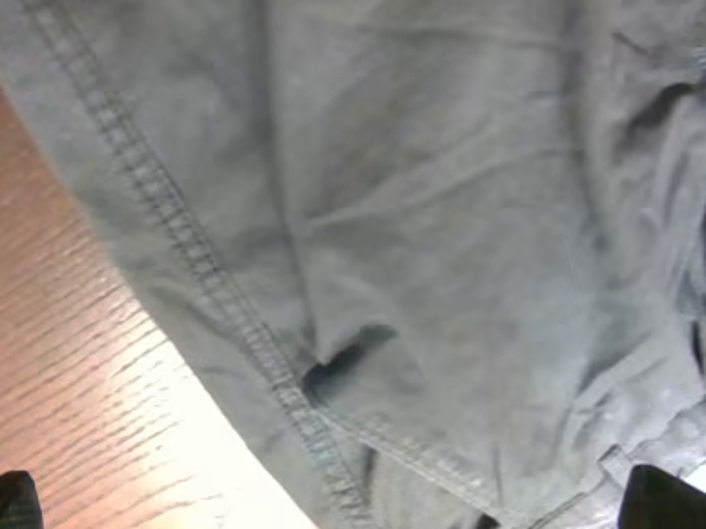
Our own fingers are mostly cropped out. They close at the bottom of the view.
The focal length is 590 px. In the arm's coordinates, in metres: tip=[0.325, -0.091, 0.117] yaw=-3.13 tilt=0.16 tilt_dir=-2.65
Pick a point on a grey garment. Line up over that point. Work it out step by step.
Grey garment: at (477, 248)
Where the gripper would land: (276, 275)
Gap right in the image: about 0.068 m
Gap up in the image: about 0.012 m
Image right, in the arm's axes = (cos(yaw), sin(yaw)) = (cos(-3.13), sin(-3.13)) = (-1.000, -0.012)
Image up, in the arm's axes = (-sin(yaw), cos(yaw)) = (0.012, -1.000)
Move = gap right * image right + gap up * image up = 0.068 * (-1.000, -0.012) + 0.012 * (0.012, -1.000) = (-0.068, -0.013) m
New position = tip + move = (0.325, -0.091) + (-0.068, -0.013) = (0.257, -0.104) m
Distance to move = sqrt((-0.068)^2 + (-0.013)^2) = 0.069 m
Lined up before moving (within 0.02 m)? 0.069 >= 0.02, so no
